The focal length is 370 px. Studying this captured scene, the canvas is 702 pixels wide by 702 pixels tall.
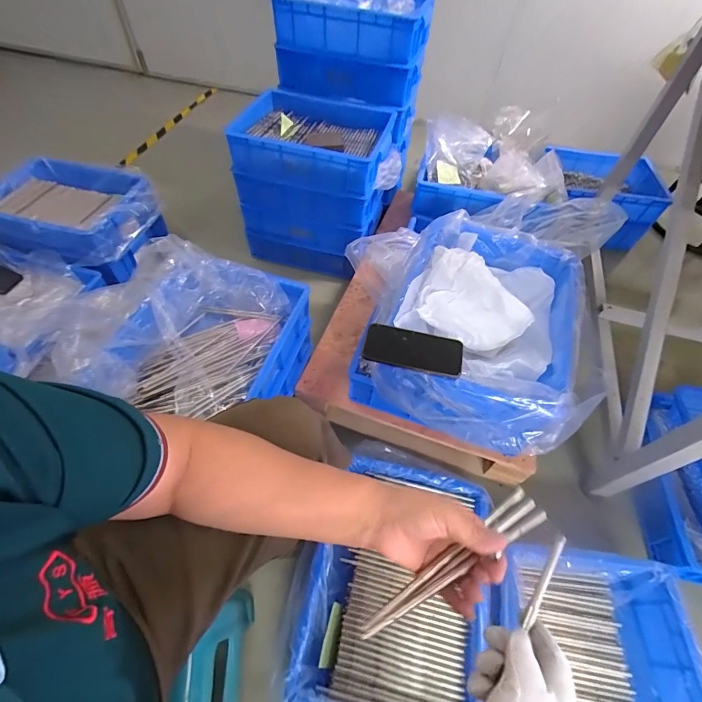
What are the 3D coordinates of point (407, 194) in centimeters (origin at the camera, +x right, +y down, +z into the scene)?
(20.9, -57.4, 137.0)

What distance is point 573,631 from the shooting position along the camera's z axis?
70.3 cm

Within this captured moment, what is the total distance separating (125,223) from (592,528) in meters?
1.481

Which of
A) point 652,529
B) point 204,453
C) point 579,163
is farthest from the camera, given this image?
point 579,163

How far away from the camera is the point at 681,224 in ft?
2.603

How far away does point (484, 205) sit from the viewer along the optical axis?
3.394 feet

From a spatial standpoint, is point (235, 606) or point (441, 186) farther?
point (441, 186)

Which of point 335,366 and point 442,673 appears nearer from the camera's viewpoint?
point 442,673

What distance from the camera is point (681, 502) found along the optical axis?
2.593ft

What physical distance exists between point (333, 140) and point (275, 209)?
24.7 cm

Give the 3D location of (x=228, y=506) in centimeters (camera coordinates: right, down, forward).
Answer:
(-11.2, 14.2, 34.1)

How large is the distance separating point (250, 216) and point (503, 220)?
2.367 ft

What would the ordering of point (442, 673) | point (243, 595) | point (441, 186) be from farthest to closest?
point (441, 186), point (243, 595), point (442, 673)

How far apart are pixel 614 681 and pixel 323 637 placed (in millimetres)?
527

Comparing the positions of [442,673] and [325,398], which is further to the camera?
[325,398]

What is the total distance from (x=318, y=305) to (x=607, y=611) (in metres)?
1.042

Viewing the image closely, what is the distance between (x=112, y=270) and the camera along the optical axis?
1.160 metres

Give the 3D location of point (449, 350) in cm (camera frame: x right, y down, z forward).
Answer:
(16.3, -0.1, 61.7)

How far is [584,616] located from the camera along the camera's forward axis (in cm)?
71.0

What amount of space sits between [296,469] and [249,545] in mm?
130

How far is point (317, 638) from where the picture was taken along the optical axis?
64.1cm

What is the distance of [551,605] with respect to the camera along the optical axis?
0.715 m

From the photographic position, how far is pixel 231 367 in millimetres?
756
